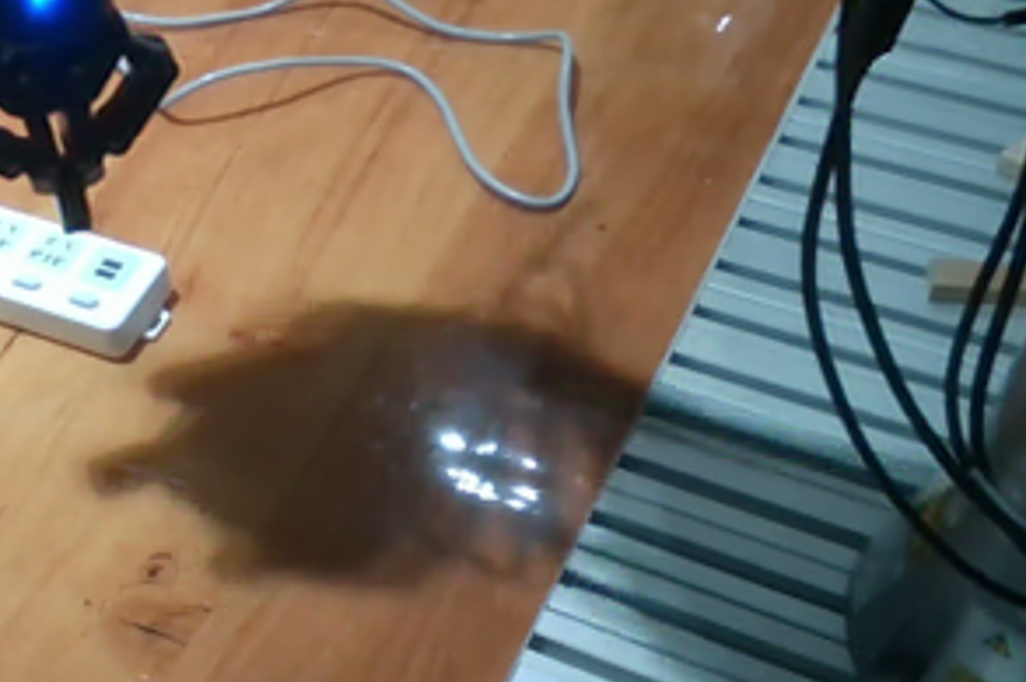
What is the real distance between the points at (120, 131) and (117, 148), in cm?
1.0
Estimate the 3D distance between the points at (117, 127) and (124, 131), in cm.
0.4
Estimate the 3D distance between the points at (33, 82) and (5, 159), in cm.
4.9
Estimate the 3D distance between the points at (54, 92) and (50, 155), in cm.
3.5
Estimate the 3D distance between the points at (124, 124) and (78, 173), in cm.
3.7
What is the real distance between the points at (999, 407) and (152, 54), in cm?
42.4
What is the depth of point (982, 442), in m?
0.707
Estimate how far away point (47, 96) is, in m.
0.772
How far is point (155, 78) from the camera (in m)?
0.783
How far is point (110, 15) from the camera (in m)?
0.757
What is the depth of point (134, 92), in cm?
79.0
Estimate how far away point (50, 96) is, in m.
0.772
